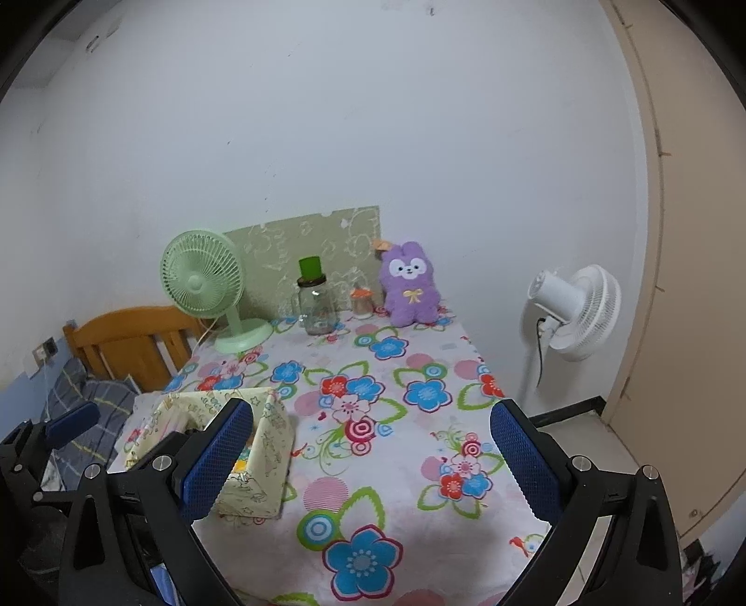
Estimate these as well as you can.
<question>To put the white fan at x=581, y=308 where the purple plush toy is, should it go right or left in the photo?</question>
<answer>Left</answer>
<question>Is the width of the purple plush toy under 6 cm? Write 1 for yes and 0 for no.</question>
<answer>0</answer>
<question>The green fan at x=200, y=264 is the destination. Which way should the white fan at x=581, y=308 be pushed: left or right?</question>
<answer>Left</answer>
